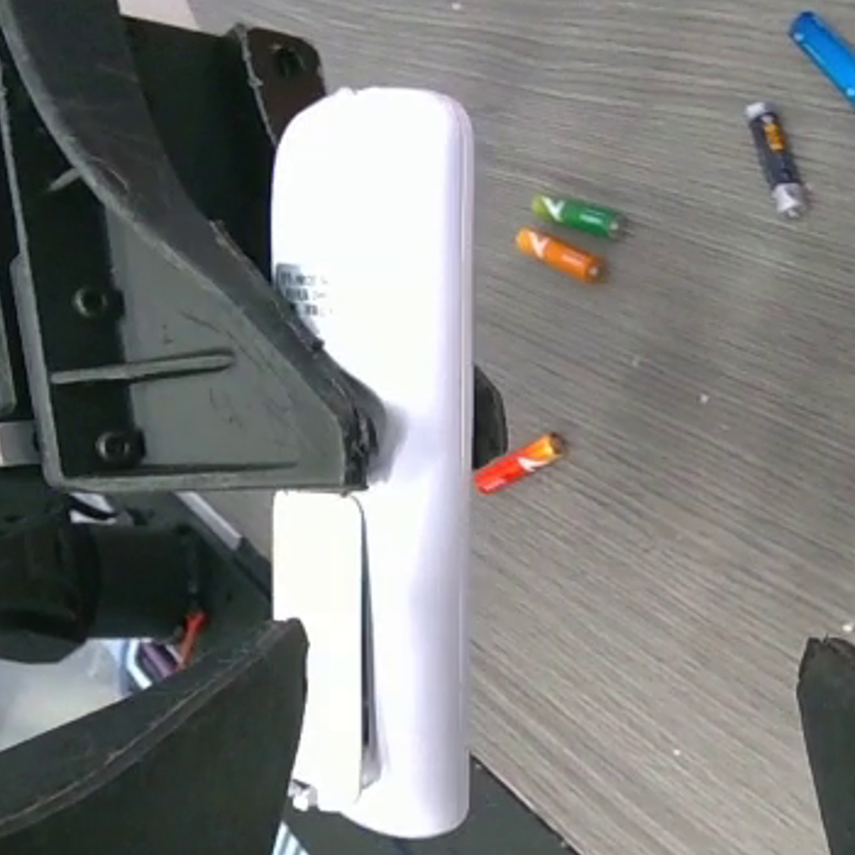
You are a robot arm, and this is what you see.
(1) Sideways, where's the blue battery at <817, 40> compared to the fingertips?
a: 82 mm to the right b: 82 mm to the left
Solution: a
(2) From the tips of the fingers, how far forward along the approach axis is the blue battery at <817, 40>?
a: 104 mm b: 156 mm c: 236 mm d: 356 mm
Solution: c
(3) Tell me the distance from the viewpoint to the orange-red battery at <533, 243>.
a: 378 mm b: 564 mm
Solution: a
